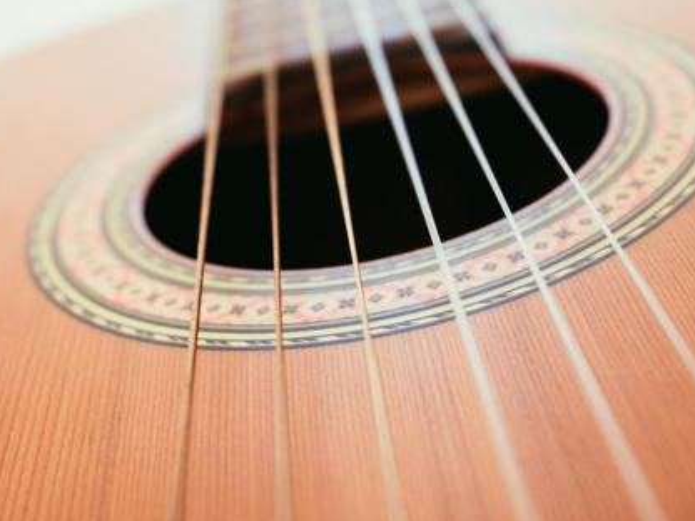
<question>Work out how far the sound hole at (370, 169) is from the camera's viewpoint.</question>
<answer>27.5 centimeters</answer>
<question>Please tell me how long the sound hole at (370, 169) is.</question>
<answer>8.6 centimeters</answer>
